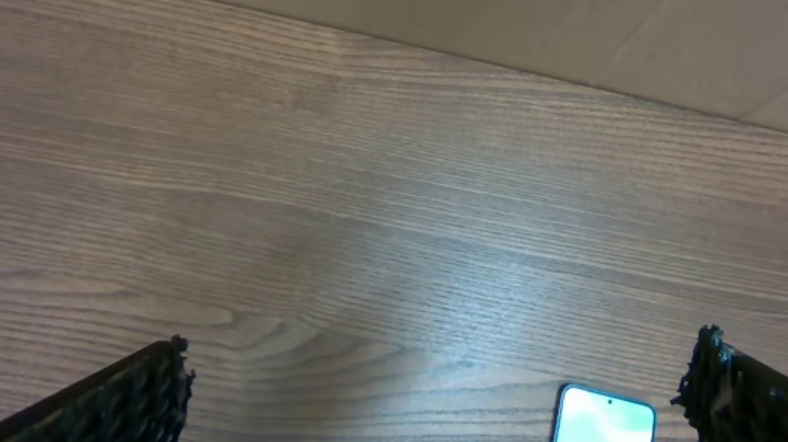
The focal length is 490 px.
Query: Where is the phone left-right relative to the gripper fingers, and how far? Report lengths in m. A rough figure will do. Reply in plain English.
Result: 0.14 metres to the right, more or less.
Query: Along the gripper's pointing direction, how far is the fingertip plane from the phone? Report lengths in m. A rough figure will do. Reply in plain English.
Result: Around 0.18 metres to go.
